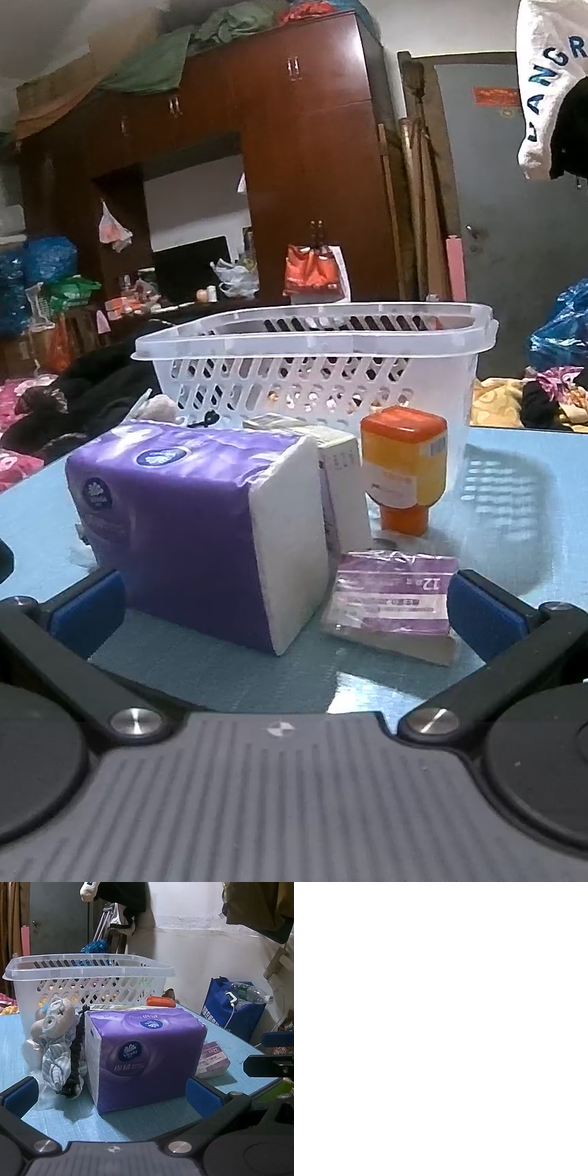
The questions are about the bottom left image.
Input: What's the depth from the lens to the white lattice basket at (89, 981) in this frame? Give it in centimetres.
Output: About 32.8 centimeters.
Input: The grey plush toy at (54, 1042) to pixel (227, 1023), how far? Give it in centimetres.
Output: Close to 67.0 centimeters.
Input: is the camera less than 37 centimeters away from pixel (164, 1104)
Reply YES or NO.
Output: YES.
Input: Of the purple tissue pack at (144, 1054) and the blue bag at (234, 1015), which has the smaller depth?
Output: the purple tissue pack
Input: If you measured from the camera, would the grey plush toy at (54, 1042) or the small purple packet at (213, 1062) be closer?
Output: The grey plush toy, it seems.
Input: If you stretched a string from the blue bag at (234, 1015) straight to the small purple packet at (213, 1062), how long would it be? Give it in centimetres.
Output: Roughly 52.3 centimeters.
